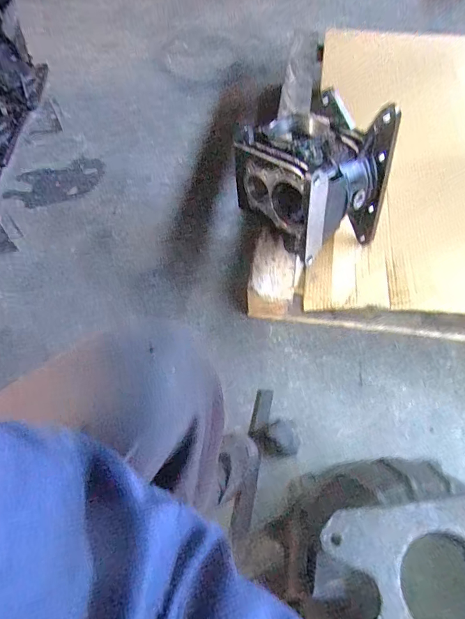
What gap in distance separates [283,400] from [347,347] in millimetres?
182

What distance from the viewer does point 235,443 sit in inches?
27.43

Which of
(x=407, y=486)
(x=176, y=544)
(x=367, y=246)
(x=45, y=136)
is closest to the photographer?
(x=176, y=544)

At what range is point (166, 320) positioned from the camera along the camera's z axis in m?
0.932

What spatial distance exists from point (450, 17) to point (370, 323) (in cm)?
218.2

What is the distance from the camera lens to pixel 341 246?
2.637 feet

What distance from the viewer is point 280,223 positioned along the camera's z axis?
717 millimetres

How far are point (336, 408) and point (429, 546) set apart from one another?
251 mm

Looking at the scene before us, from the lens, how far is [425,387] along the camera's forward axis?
2.567ft

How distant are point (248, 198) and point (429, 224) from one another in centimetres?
37.1

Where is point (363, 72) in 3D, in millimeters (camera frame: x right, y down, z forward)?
(332, -603, 1011)

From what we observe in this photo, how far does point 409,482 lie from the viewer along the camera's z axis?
53.9 centimetres

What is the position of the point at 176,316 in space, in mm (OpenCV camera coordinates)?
(-131, 16, 931)

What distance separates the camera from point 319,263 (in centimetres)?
76.0

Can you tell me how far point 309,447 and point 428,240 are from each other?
1.500 ft

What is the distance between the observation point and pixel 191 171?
1.169 m

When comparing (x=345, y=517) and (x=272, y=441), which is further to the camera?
(x=272, y=441)

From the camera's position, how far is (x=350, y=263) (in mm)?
772

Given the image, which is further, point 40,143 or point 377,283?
point 40,143

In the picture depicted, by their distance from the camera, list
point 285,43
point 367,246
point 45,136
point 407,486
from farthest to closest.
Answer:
point 285,43 → point 45,136 → point 367,246 → point 407,486

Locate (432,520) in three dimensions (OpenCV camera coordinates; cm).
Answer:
(24.2, 25.6, 48.2)

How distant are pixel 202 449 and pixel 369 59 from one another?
1023 millimetres
